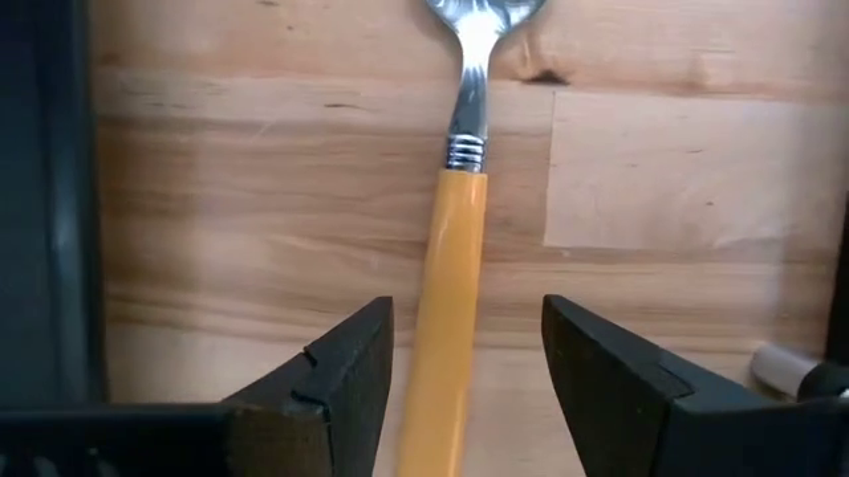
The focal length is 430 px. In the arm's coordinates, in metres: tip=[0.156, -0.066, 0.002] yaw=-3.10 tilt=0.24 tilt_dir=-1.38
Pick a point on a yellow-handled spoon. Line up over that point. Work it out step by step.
Yellow-handled spoon: at (450, 265)
Where the gripper would land: (471, 298)
Gap right in the picture: about -0.007 m
Gap up in the picture: about 0.009 m
Picture right, in the arm's axes = (cos(yaw), sin(yaw)) = (cos(-3.10), sin(-3.10)) = (-0.999, -0.042)
Picture up, in the arm's axes = (-sin(yaw), cos(yaw)) = (0.042, -0.999)
Move = gap right * picture right + gap up * picture up = -0.007 * (-0.999, -0.042) + 0.009 * (0.042, -0.999) = (0.007, -0.009) m
Goal = tip + move = (0.156, -0.066) + (0.007, -0.009) = (0.163, -0.075) m
Length of the move = sqrt(0.007^2 + (-0.009)^2) = 0.011 m
Already lined up (within 0.02 m)? 0.011 < 0.02, so yes
